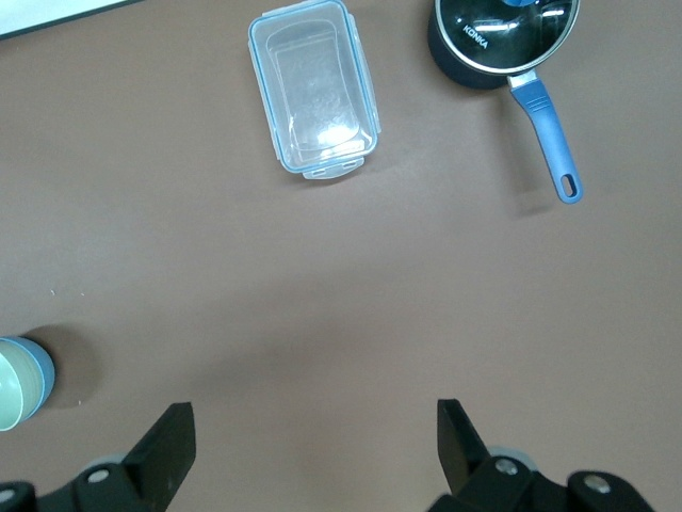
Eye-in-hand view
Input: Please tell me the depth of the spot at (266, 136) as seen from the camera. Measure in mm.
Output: 598 mm
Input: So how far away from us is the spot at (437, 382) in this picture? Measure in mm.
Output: 631 mm
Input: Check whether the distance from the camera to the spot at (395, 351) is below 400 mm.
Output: No
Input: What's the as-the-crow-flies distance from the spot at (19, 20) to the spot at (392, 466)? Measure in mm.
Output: 863 mm
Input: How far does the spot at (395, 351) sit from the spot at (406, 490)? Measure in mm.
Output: 231 mm
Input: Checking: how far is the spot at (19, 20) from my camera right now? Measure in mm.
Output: 587 mm
